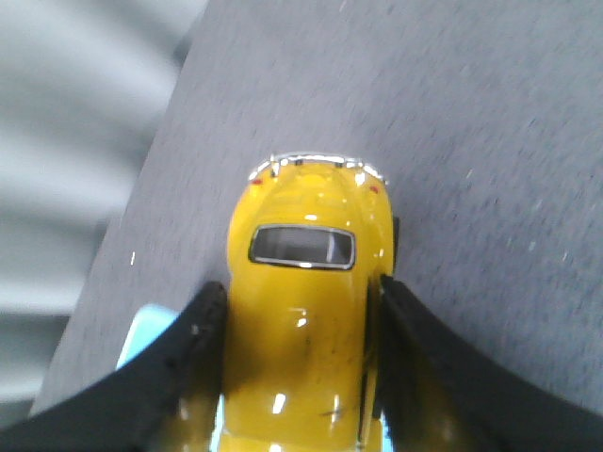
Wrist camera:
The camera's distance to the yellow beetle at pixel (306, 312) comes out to 100 mm.
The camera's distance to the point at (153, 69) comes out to 454 mm.
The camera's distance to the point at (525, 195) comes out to 319 mm.
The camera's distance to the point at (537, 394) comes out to 70 mm.
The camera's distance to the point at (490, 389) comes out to 69 mm.
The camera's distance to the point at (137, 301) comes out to 429 mm.
